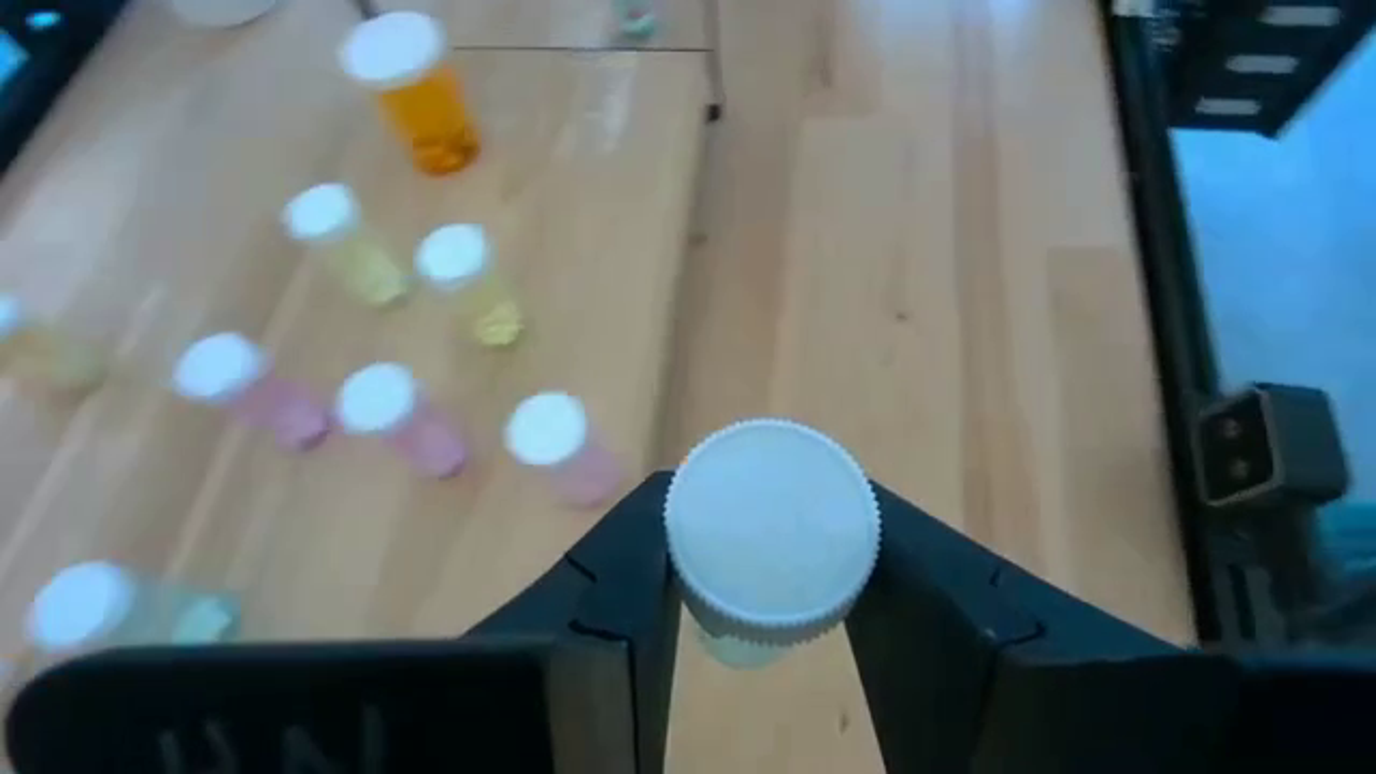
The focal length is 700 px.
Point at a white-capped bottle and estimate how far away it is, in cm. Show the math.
Pixel: (768, 527)
Edge pixels: (721, 431), (822, 633)
Span in the image = sqrt((822 - 721)**2 + (633 - 431)**2) = 226 px
Actual span ~ 2.8 cm
Depth = focal length * actual span / span in the image = 700 * 2.8 / 226 = 8.7 cm
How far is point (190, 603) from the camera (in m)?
0.27
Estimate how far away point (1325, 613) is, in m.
0.26
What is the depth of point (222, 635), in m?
0.28
